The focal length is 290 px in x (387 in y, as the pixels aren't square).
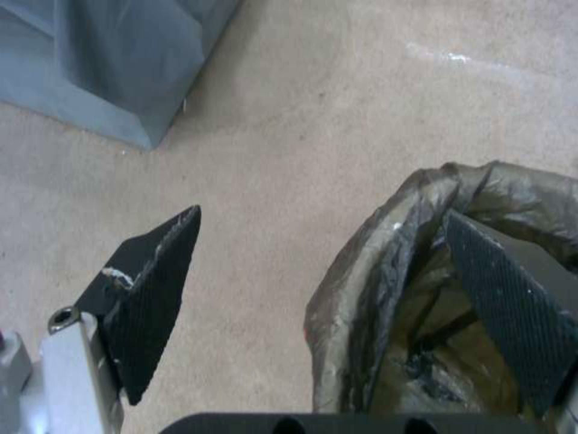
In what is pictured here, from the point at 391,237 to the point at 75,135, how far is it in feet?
2.103

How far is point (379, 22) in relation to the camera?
67.0 cm

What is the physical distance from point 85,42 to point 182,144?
0.731ft

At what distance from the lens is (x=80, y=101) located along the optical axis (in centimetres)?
50.6

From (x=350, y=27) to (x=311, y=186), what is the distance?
1.124 feet

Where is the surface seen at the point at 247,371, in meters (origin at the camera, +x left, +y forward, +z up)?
(0.054, 0.393, -0.152)

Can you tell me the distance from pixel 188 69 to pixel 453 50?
0.543 meters

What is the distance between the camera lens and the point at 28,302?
0.444 m

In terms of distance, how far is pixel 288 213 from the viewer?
19.48 inches

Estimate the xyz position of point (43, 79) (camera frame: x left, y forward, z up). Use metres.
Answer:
(0.420, 0.499, 0.180)

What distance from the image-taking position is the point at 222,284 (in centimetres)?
44.9

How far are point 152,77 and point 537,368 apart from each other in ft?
1.495

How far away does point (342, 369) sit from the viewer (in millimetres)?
148

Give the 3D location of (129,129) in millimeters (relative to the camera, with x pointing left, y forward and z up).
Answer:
(284, 523, 121)

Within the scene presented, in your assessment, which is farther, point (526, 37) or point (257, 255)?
point (526, 37)

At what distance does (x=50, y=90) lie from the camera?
0.513m

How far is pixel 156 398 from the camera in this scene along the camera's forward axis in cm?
38.5

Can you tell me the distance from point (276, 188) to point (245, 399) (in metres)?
0.258

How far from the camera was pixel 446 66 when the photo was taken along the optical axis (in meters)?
0.602

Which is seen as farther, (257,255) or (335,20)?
(335,20)

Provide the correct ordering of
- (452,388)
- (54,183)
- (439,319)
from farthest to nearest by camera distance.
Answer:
1. (54,183)
2. (452,388)
3. (439,319)

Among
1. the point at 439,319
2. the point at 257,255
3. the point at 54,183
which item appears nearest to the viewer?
the point at 439,319

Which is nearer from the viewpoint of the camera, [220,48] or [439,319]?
[439,319]
